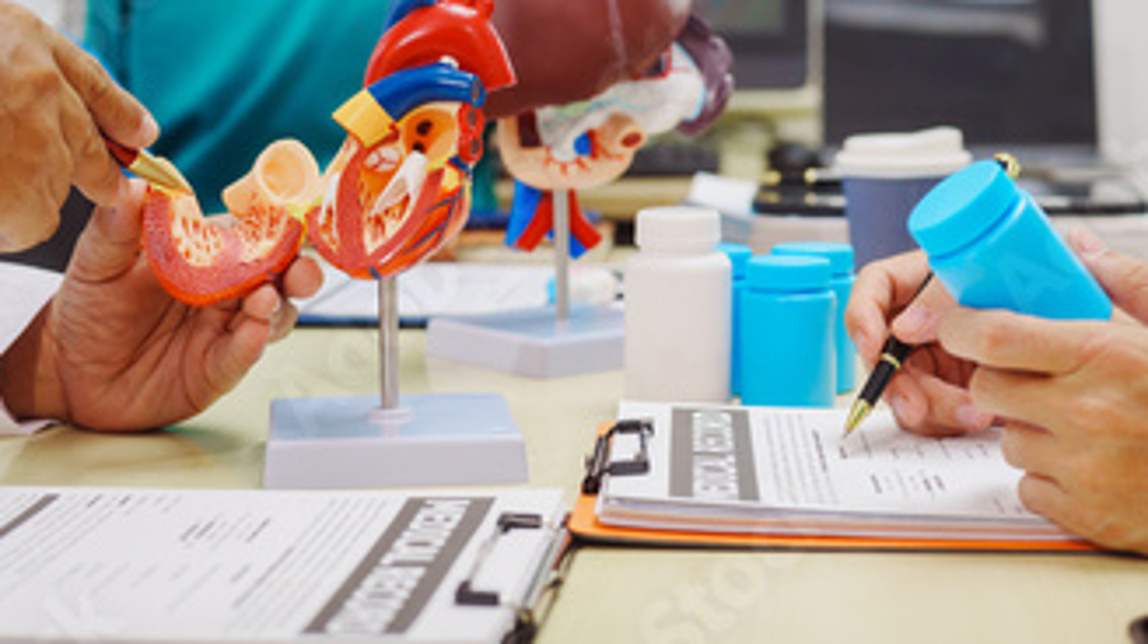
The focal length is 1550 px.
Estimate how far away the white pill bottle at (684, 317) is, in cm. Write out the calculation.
Endpoints: (678, 206), (677, 402)
Actual size ≈ 13.2 cm
Apparent size = sqrt((678 - 677)^2 + (402 - 206)^2) = 196 px
Distance = focal length * actual size / apparent size = 1550 * 13.2 / 196 = 104.4 cm
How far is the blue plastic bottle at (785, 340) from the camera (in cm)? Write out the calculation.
Endpoints: (785, 255), (785, 406)
Actual size ≈ 10.1 cm
Apparent size = 406 - 255 = 151 px
Distance = focal length * actual size / apparent size = 1550 * 10.1 / 151 = 103.7 cm
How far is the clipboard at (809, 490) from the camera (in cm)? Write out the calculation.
Endpoints: (573, 529), (1088, 546)
Actual size ≈ 25.6 cm
Apparent size = sqrt((1088 - 573)^2 + (546 - 529)^2) = 515 px
Distance = focal length * actual size / apparent size = 1550 * 25.6 / 515 = 77.0 cm
